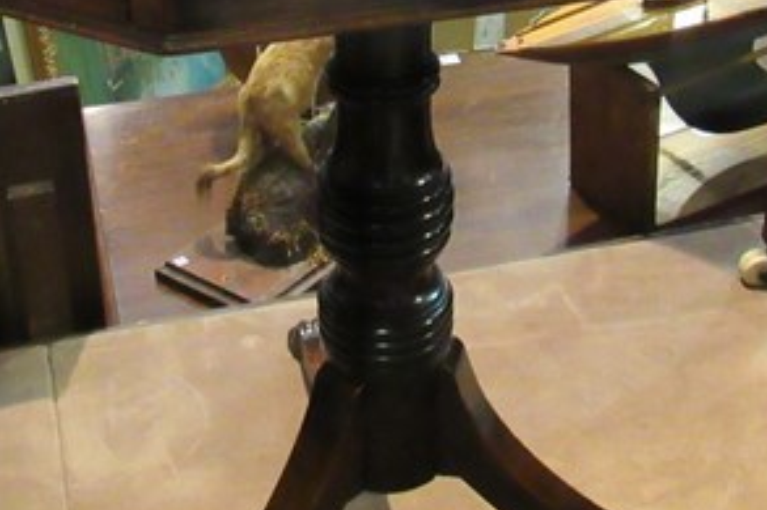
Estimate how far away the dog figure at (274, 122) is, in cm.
172.4
